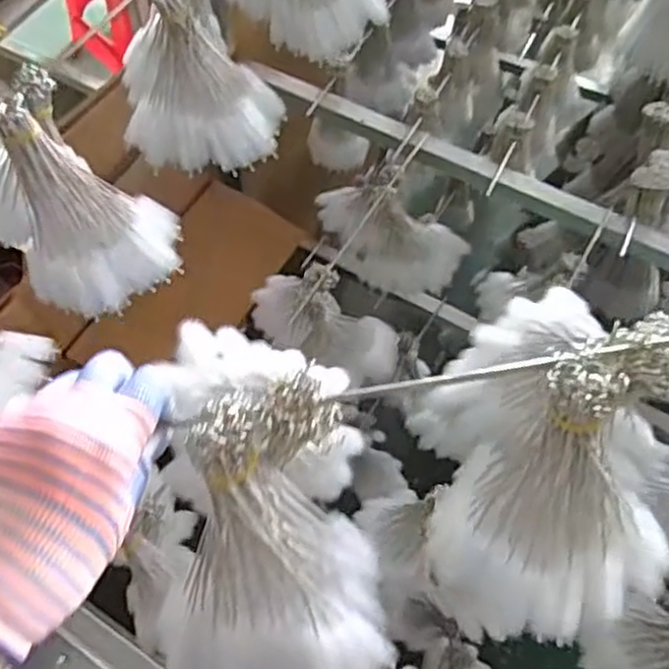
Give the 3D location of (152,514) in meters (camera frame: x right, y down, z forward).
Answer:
(-0.199, 0.195, 0.797)

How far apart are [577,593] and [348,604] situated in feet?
0.468

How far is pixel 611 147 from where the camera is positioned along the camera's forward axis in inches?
48.88

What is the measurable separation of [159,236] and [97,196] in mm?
69

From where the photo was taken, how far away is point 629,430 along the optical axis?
532 millimetres

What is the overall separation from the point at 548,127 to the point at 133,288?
2.450 feet

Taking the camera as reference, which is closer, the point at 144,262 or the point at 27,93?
the point at 27,93

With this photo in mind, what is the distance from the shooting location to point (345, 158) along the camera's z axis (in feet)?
3.872

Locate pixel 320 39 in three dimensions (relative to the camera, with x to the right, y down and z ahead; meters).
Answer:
(-0.016, -0.317, 0.764)

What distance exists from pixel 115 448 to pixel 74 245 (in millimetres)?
338

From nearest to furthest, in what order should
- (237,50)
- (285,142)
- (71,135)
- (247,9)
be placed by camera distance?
1. (247,9)
2. (71,135)
3. (237,50)
4. (285,142)

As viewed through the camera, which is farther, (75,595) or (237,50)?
(237,50)

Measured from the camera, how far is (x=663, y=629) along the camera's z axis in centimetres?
85.8

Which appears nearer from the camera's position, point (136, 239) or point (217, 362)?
point (217, 362)

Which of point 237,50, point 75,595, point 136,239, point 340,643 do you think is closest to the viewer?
point 75,595

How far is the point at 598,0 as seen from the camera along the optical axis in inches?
46.41

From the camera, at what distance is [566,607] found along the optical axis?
0.484 metres

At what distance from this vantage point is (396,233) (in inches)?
42.35

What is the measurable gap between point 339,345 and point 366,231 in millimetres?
173

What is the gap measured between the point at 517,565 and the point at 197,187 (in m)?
0.893

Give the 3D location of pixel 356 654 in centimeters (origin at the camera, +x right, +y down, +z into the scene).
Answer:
(1.2, 19.2, 45.6)

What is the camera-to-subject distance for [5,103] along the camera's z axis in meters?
0.525

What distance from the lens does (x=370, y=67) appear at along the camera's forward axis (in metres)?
1.162
